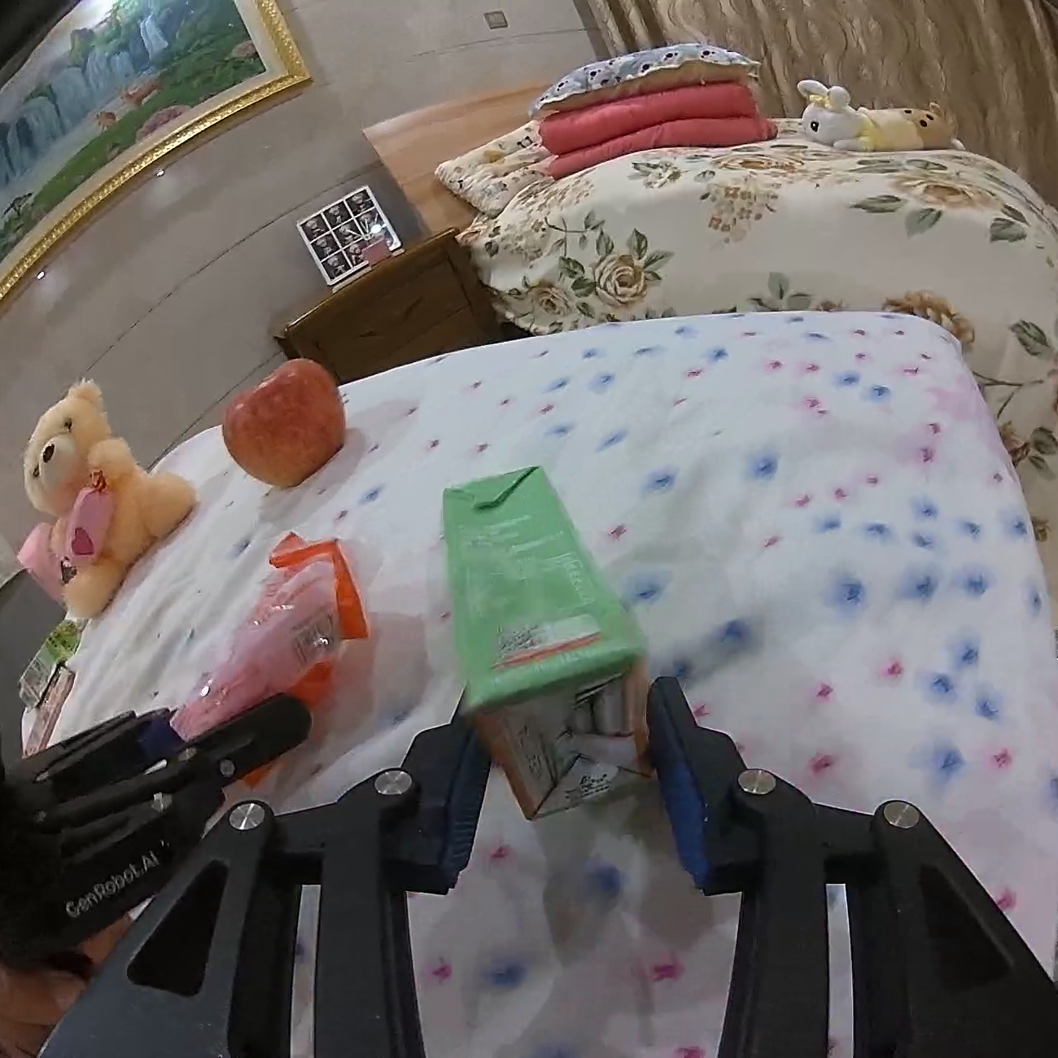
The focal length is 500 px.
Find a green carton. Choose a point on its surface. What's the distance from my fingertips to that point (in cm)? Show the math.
Where the fingertips would meet: at (571, 697), depth ≈ 12.9 cm
Green carton: at (548, 648), depth ≈ 9.0 cm
Forward = object depth - fingertip depth = 9.0 - 12.9 = -3.9 cm
Right of the fingertips ≈ -0.4 cm
Down from the fingertips ≈ -2.0 cm
Distance = √(forward² + right² + down²) = √((-3.9)² + (-0.4)² + (-2.0)²) = 4.4 cm
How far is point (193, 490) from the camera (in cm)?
39.4
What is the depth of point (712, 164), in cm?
69.9
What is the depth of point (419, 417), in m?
0.310
